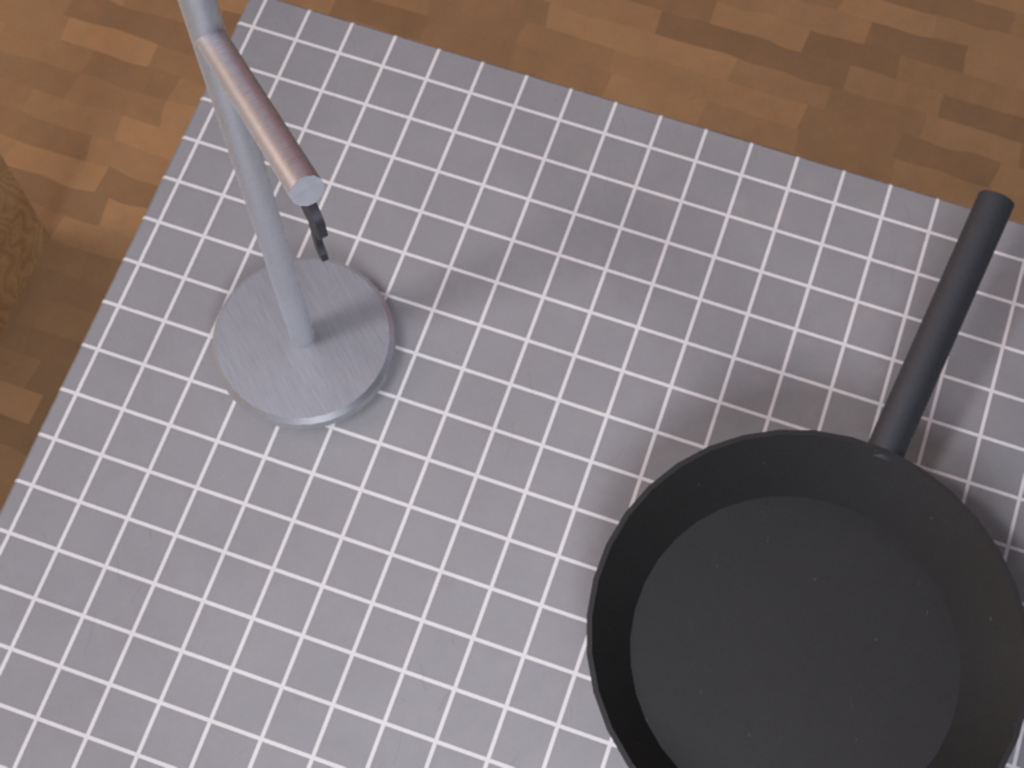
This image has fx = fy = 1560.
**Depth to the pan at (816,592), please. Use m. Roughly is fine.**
0.89 m

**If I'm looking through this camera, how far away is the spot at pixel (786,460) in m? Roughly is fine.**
0.90 m

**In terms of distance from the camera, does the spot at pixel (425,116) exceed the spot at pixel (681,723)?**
Yes

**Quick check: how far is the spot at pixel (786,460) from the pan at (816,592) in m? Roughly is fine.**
0.08 m

